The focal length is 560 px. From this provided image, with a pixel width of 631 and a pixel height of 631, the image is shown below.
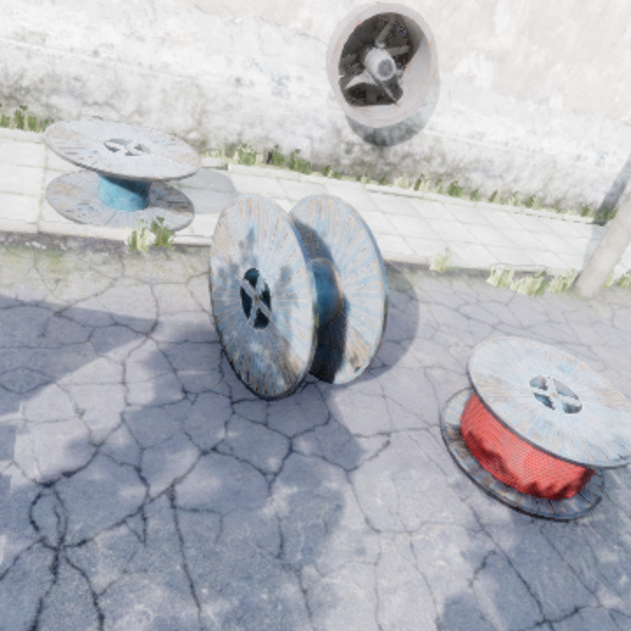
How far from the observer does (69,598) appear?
4.04 metres

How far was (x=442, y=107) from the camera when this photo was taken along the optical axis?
12.5 meters

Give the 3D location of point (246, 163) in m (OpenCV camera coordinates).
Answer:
(-1.31, -3.01, 11.61)

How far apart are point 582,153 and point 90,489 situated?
46.8ft

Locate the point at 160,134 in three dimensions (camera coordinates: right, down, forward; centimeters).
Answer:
(-241, -287, 943)

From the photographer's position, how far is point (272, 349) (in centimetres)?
565

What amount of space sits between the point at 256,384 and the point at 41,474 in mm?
2109

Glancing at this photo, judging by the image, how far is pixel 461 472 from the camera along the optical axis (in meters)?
5.90

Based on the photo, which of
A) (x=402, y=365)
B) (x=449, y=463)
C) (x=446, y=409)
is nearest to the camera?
(x=449, y=463)

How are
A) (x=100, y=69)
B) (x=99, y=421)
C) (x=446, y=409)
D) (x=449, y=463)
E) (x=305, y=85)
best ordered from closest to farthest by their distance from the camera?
1. (x=99, y=421)
2. (x=449, y=463)
3. (x=446, y=409)
4. (x=100, y=69)
5. (x=305, y=85)

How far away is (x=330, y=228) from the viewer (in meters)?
6.01

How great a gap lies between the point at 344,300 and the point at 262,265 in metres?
0.96

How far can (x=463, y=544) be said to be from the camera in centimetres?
511

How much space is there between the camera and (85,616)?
13.0 ft

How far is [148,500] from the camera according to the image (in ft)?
15.8

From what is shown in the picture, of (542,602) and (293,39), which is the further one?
(293,39)

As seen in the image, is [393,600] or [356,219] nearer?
[393,600]

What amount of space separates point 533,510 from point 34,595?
450cm

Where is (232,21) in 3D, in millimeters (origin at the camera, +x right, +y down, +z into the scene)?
(-1405, -5186, 10443)

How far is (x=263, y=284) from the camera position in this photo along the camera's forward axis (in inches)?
224

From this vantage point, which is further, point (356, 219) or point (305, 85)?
point (305, 85)

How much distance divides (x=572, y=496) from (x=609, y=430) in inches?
34.2

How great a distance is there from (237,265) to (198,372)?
1.26 meters
